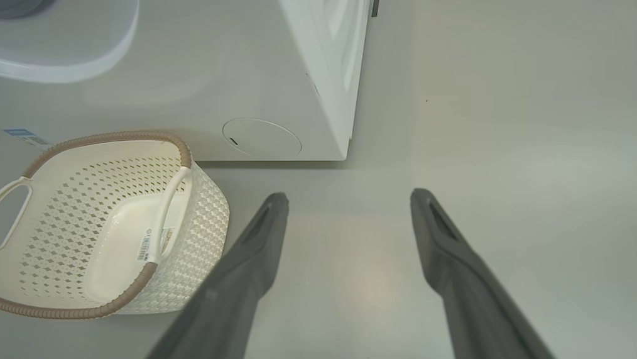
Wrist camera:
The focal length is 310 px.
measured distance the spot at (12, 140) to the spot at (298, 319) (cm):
79.8
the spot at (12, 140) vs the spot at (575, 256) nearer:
spot at (575, 256)
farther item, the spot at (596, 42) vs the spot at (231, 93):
spot at (596, 42)
